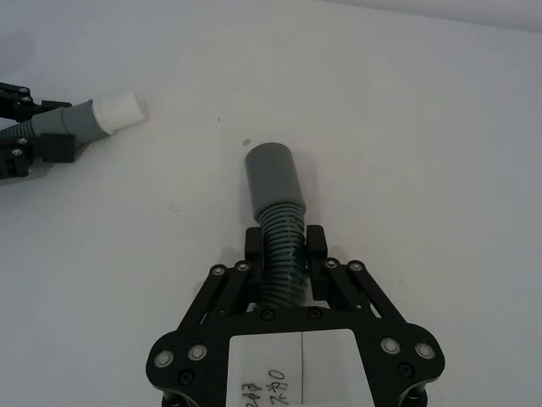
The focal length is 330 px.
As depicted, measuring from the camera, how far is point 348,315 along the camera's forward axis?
11.5 cm

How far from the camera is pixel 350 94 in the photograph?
0.221 meters

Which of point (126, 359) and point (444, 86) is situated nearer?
point (126, 359)

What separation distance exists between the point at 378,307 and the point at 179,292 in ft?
0.333

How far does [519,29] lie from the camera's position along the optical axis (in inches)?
9.23

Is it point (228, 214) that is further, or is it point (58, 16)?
point (58, 16)

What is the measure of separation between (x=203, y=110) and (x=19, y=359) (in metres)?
0.174

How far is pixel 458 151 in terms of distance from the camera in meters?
0.196

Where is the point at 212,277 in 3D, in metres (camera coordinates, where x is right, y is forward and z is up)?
(-0.026, 0.145, -0.032)

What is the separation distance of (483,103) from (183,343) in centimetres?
22.1

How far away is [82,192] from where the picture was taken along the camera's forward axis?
20.5cm

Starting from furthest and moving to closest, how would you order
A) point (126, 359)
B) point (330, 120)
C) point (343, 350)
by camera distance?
point (330, 120), point (126, 359), point (343, 350)

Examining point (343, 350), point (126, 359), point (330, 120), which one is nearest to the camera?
point (343, 350)

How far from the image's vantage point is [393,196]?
18.6 centimetres

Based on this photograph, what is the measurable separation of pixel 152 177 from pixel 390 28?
20.4 centimetres

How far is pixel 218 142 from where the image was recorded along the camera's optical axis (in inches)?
8.39

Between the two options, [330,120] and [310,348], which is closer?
[310,348]

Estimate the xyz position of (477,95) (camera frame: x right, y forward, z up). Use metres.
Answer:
(0.132, 0.212, 0.069)

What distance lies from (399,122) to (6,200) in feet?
0.828

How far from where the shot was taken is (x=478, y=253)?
0.548 feet

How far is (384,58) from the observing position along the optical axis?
0.763ft

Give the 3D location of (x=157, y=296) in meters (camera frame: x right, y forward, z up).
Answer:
(-0.061, 0.176, -0.049)
